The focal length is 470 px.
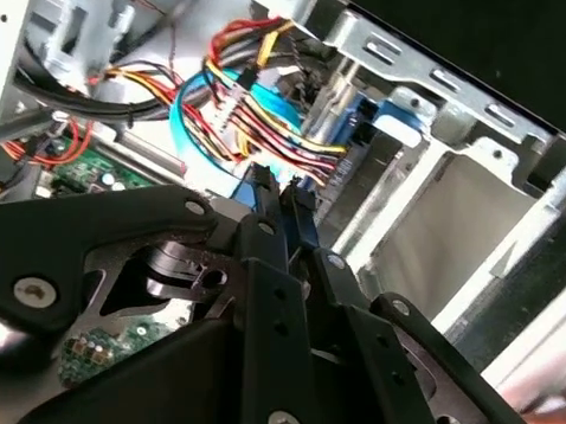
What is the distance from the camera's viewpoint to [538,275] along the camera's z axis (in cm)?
17.5

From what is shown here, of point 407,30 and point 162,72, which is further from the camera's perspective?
point 162,72

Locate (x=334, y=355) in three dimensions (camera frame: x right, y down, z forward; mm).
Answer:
(11, 30, 96)

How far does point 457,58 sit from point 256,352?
4.70 inches

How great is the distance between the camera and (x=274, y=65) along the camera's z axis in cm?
25.4

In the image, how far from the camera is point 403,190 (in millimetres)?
188

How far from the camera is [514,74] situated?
0.499 feet

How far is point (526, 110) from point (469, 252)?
9.1 centimetres

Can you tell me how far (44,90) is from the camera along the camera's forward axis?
23.2 cm

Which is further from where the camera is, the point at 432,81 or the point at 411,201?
the point at 411,201

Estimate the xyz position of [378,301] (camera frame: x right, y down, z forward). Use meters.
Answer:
(0.025, 0.023, 0.123)

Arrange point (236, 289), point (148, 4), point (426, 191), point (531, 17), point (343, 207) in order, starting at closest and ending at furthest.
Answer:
1. point (236, 289)
2. point (531, 17)
3. point (343, 207)
4. point (148, 4)
5. point (426, 191)

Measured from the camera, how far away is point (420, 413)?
79mm

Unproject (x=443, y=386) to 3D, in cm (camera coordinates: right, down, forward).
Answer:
(3.6, 3.9, 10.6)

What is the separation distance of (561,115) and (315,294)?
0.336 feet

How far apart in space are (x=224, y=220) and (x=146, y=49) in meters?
0.24

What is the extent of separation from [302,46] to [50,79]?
0.436 ft

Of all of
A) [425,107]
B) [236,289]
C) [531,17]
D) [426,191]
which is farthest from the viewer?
[426,191]

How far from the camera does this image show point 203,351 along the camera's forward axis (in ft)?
0.26

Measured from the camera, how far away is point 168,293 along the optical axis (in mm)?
107

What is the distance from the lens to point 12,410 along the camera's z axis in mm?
59

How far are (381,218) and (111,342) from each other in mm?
289

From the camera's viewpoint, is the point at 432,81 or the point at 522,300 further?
the point at 522,300
